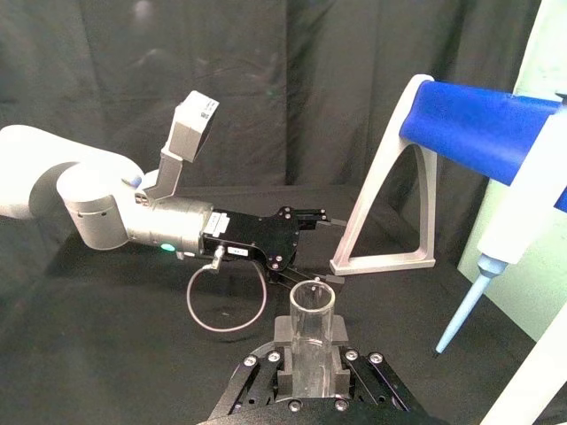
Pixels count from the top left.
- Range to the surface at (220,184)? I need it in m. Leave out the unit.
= 0.817
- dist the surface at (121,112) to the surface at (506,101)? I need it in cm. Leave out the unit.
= 68.1
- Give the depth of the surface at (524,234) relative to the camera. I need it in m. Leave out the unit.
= 0.241
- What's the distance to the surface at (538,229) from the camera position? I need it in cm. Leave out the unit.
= 24.3
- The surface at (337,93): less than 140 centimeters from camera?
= Yes
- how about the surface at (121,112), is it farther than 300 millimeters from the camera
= Yes
